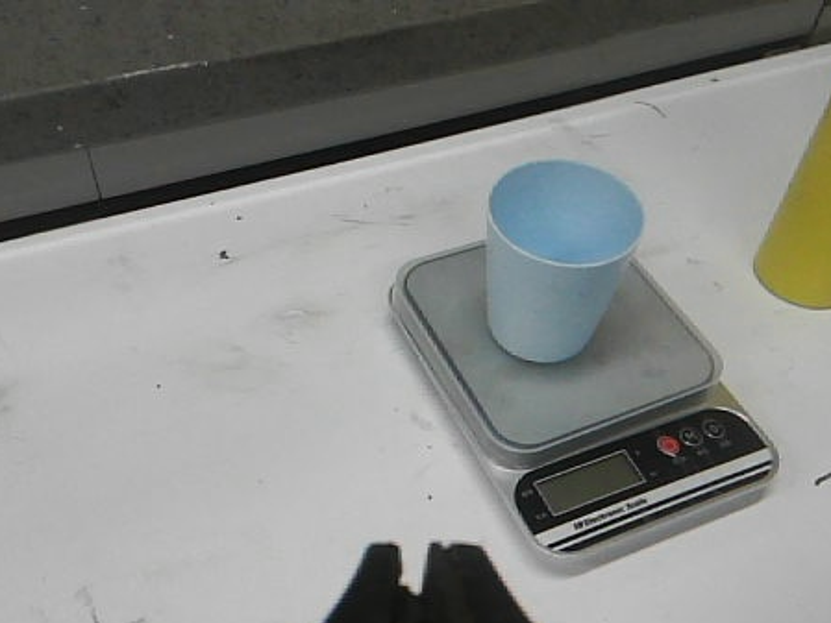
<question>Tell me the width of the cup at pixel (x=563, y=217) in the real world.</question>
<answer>0.067m</answer>
